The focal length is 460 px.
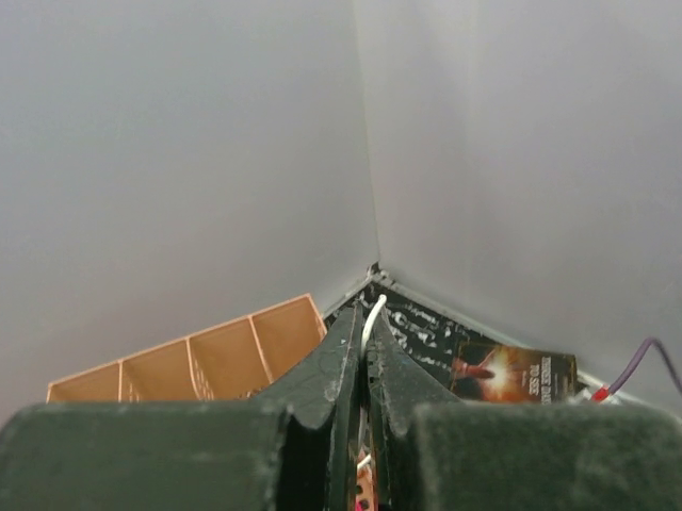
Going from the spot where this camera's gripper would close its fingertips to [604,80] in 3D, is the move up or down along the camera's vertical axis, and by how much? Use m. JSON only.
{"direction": "up", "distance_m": 0.232}

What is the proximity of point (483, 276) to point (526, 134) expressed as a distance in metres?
0.298

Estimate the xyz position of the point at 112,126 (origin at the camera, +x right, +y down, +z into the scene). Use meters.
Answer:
(-0.286, -0.163, 0.596)

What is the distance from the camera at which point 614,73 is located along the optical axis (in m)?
0.528

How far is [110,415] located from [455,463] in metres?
0.025

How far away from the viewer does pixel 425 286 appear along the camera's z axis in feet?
3.301

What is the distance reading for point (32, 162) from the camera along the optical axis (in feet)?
1.806

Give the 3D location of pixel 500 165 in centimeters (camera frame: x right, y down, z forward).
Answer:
(25.1, -14.1, 70.9)

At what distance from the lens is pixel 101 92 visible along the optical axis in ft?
1.889

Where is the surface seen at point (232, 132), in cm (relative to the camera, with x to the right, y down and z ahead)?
(-16.4, -18.8, 71.6)

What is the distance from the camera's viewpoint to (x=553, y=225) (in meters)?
0.692

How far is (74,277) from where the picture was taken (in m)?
0.625

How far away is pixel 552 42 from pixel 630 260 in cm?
32.0

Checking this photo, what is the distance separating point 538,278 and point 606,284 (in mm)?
113

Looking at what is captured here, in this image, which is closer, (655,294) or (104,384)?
(104,384)

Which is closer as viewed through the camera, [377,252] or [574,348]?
[574,348]

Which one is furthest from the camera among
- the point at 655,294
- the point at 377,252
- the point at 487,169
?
the point at 377,252

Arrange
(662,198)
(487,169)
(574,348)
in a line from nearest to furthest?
(662,198) → (487,169) → (574,348)

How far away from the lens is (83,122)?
574 mm

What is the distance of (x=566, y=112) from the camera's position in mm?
592

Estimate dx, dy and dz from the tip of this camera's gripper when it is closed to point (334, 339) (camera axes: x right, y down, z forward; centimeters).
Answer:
(-0.9, 0.1, -3.6)

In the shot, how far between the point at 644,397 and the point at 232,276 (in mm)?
726

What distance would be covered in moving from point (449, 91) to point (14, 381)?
732 mm

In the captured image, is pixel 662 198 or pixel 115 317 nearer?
pixel 662 198

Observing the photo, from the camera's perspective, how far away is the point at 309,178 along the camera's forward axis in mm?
851

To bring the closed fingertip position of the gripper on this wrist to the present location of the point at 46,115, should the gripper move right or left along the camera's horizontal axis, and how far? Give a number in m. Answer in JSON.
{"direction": "left", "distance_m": 0.343}

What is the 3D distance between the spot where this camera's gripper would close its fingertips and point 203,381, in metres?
0.500
